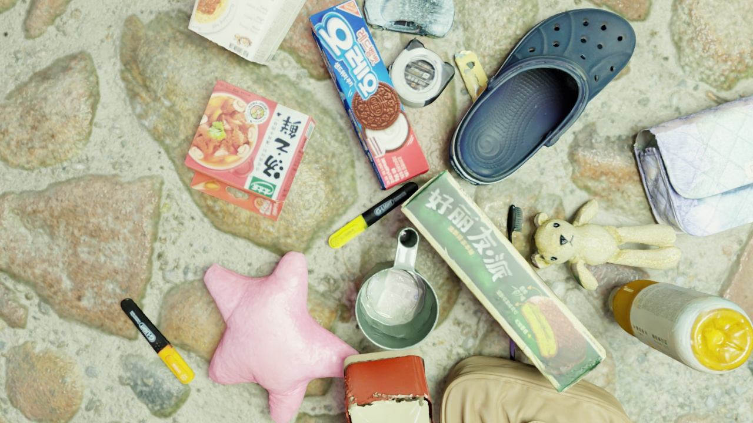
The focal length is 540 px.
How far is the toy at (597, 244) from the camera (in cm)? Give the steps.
Edges: (532, 263), (673, 228)
Real size parallel to the image plane ~ 16.3 cm
Apparent size = sqrt((673 - 532)**2 + (263 - 228)**2) = 145 px
Distance from the camera = focal length * real size / apparent size = 540 * 16.3 / 145 = 60.7 cm
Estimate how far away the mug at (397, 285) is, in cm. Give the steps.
Edges: (404, 228), (404, 349)
Real size parallel to the image plane ~ 13.2 cm
Apparent size = 349 - 228 = 121 px
Distance from the camera = focal length * real size / apparent size = 540 * 13.2 / 121 = 58.9 cm
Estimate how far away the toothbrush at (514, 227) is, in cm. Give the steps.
Edges: (514, 204), (514, 359)
Real size parallel to the image plane ~ 18.2 cm
Apparent size = 359 - 204 = 155 px
Distance from the camera = focal length * real size / apparent size = 540 * 18.2 / 155 = 63.4 cm
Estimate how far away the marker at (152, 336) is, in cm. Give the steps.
Edges: (123, 299), (190, 381)
Real size parallel to the image plane ~ 12.4 cm
Apparent size = sqrt((190 - 123)**2 + (381 - 299)**2) = 106 px
Distance from the camera = focal length * real size / apparent size = 540 * 12.4 / 106 = 63.2 cm
